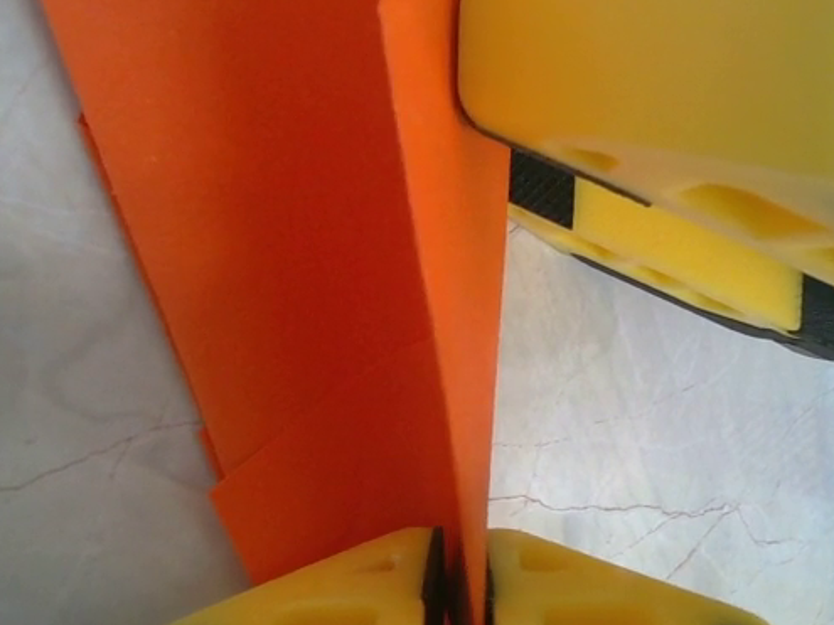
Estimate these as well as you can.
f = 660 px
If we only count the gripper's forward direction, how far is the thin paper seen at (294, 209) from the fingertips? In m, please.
0.011 m.
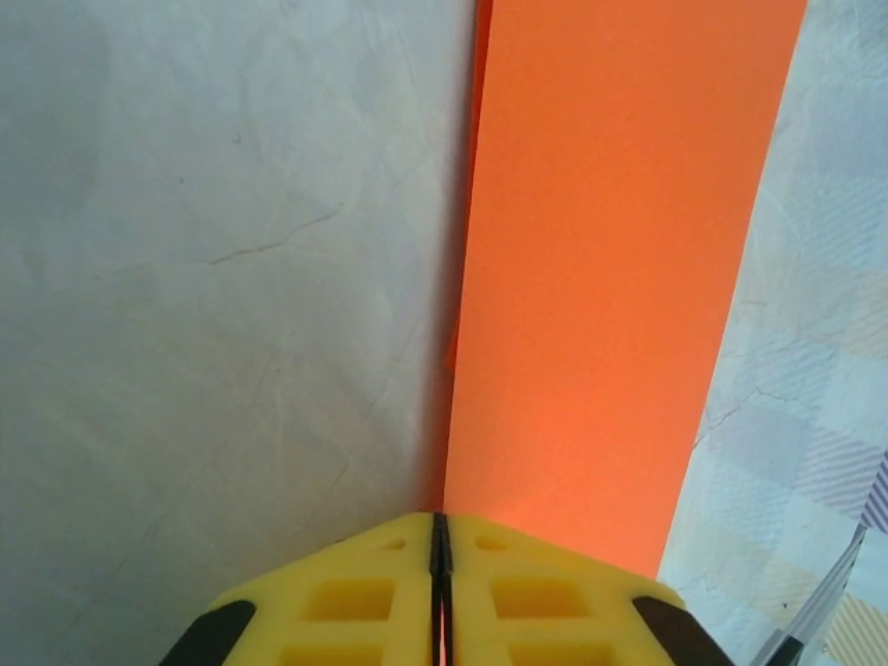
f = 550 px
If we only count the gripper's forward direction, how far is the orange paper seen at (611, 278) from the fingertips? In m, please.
0.037 m.
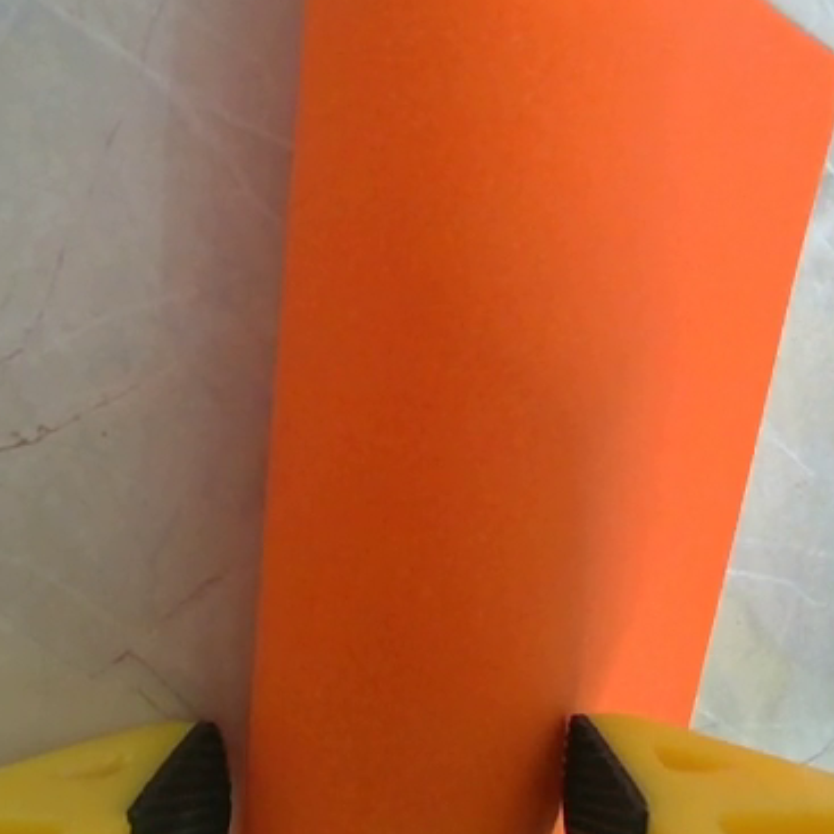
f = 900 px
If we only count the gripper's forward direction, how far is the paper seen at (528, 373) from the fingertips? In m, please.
0.013 m.
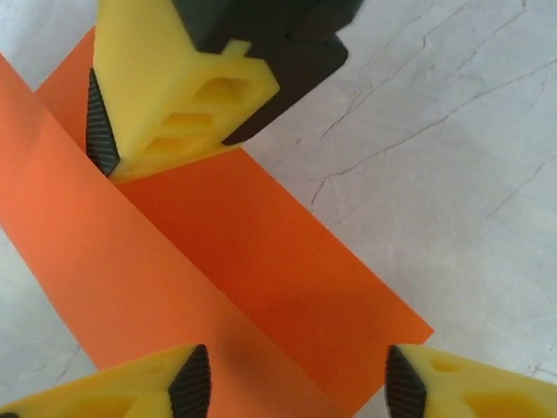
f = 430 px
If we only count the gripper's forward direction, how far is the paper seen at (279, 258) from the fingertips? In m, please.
0.057 m.
